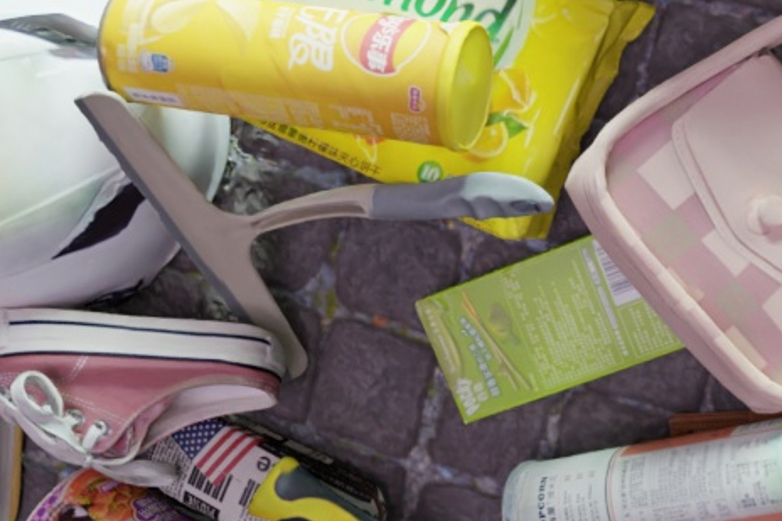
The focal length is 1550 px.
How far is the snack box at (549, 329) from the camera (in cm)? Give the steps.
Edges: (437, 363), (638, 291)
True span ~ 13.1 cm
Span in pixels = sqrt((638 - 437)**2 + (363 - 291)**2) = 214 px
Distance from the camera = focal length * true span / span in pixels = 1550 * 13.1 / 214 = 94.9 cm
